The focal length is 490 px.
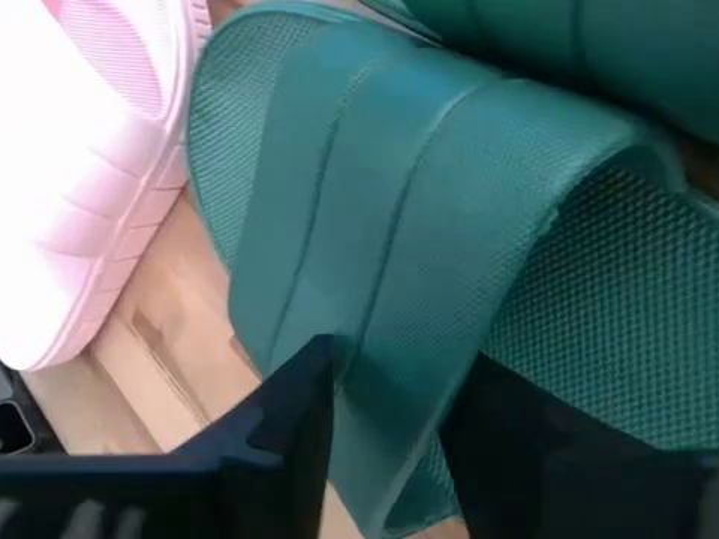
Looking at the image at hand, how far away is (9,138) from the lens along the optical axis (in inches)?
7.24

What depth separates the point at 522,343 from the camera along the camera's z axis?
0.363 feet

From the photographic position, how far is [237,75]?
0.434 ft

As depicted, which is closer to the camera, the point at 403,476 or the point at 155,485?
the point at 155,485

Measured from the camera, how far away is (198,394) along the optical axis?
22.8 centimetres

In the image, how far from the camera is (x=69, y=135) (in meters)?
0.178

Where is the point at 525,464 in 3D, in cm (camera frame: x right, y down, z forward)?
(2.2, 2.6, 6.5)

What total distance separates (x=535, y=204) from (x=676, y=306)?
46 millimetres

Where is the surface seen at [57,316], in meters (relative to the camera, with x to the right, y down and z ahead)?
(-0.155, 0.024, 0.243)

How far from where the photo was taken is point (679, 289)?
9.4 cm

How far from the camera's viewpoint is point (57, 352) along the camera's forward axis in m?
0.256

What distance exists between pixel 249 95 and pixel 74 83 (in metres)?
0.088

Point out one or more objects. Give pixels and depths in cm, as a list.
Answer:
- green strap [456, 225]: 8.0 cm

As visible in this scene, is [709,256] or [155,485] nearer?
[155,485]

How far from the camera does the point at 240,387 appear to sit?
211 mm

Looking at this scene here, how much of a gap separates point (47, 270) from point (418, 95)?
0.230 metres

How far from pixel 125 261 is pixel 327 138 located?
170mm

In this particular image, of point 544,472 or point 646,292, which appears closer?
point 544,472
